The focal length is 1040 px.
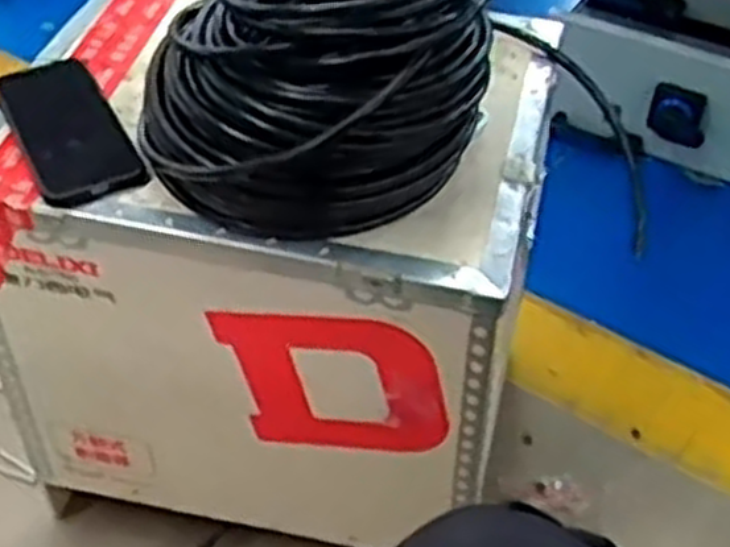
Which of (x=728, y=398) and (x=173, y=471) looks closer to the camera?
(x=173, y=471)

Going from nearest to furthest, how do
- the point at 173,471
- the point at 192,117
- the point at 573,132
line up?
the point at 192,117 < the point at 173,471 < the point at 573,132

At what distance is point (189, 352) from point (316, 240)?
174 mm

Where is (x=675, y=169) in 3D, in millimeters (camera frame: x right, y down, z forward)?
(463, -156, 1527)

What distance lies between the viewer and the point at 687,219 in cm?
148.5

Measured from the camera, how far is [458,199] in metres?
0.80

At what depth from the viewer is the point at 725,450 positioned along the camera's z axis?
3.879 feet

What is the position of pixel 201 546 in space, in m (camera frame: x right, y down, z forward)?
(-0.170, 0.284, 1.093)

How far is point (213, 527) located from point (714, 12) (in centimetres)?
99.8

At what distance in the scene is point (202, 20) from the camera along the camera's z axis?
75.9 cm

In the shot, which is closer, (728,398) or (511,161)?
(511,161)

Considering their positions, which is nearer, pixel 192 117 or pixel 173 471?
pixel 192 117

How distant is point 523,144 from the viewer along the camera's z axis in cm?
84.3

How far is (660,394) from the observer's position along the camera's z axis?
1.23 m

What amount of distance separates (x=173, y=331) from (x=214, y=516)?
0.872ft

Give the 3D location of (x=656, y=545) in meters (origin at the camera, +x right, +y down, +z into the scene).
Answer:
(0.311, 0.289, 1.100)

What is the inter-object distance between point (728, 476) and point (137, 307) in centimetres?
70.9

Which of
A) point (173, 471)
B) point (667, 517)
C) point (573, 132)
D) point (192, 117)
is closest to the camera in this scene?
point (192, 117)

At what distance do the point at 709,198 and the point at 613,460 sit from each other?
50.4 cm

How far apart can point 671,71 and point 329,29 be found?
0.88 m

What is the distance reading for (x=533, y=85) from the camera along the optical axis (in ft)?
2.93

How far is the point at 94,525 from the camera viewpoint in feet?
3.61

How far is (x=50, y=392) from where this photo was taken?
3.100ft
